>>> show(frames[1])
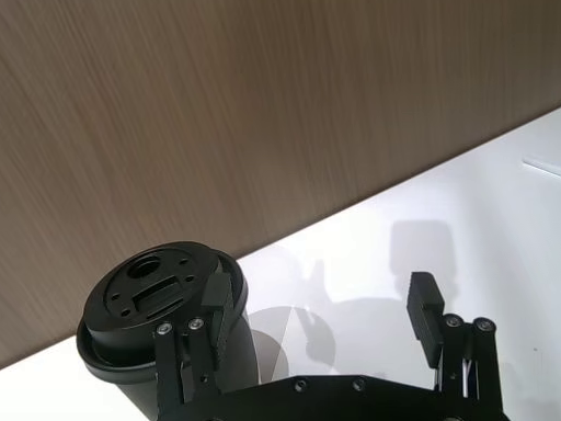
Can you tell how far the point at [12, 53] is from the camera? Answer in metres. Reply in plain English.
The z-distance from the camera to the point at [12, 53] is 0.286 metres.

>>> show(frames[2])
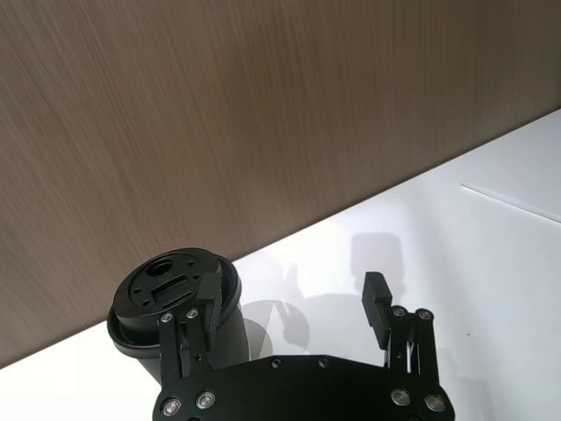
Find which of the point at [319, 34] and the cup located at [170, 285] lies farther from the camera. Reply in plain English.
Between the cup located at [170, 285] and the point at [319, 34], the one that lies farther from the camera is the point at [319, 34].

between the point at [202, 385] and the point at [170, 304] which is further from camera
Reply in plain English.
Of the point at [202, 385] and the point at [170, 304], the camera is farther from the point at [170, 304].

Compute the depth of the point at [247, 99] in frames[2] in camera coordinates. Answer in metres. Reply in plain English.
The scene depth at the point at [247, 99] in frames[2] is 0.355 metres.

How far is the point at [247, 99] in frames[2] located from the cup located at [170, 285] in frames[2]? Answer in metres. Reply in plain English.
The direct distance between the point at [247, 99] in frames[2] and the cup located at [170, 285] in frames[2] works out to 0.210 metres.

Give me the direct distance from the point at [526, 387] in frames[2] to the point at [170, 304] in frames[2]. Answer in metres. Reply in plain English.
The distance of the point at [526, 387] in frames[2] from the point at [170, 304] in frames[2] is about 0.235 metres.

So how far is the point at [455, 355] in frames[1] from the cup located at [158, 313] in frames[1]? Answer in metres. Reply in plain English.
Measured point to point, the point at [455, 355] in frames[1] and the cup located at [158, 313] in frames[1] are 0.129 metres apart.

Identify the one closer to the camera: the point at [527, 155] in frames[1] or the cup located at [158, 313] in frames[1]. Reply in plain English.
Measured from the camera, the closer of the point at [527, 155] in frames[1] and the cup located at [158, 313] in frames[1] is the cup located at [158, 313] in frames[1].

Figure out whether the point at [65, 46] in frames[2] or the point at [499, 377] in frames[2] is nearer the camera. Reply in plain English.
Checking the point at [499, 377] in frames[2] against the point at [65, 46] in frames[2], the one with less depth is the point at [499, 377] in frames[2].

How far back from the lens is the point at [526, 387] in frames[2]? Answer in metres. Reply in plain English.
Relative to the camera, the point at [526, 387] in frames[2] sits at a depth of 0.225 metres.

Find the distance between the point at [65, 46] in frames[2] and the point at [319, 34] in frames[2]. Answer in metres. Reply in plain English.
From the point at [65, 46] in frames[2] to the point at [319, 34] in frames[2] it is 0.234 metres.

